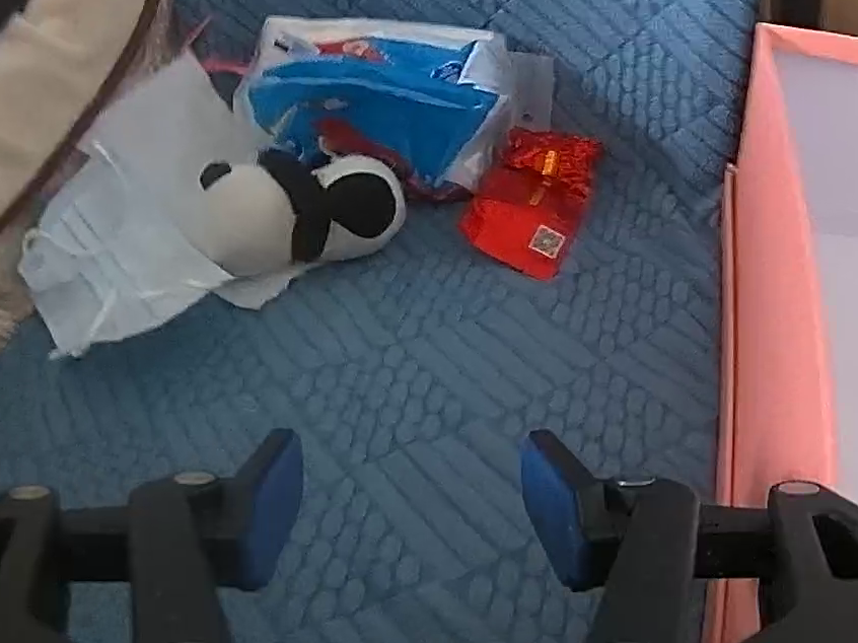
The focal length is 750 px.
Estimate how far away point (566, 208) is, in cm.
39.5
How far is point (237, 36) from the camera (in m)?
0.452
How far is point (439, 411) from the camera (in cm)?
31.5
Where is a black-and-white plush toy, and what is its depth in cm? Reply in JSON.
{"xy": [298, 219], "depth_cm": 36.9}
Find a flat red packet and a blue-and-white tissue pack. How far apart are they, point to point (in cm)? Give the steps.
Flat red packet: pixel (537, 219), depth ~ 38.9 cm
Blue-and-white tissue pack: pixel (379, 108), depth ~ 39.5 cm
Gap across the image ~ 10.2 cm
Depth gap = 39.5 - 38.9 = 0.6 cm
Straight-line distance = sqrt(gap across the image**2 + depth gap**2) = sqrt(10.2**2 + 0.6**2) = 10.2 cm
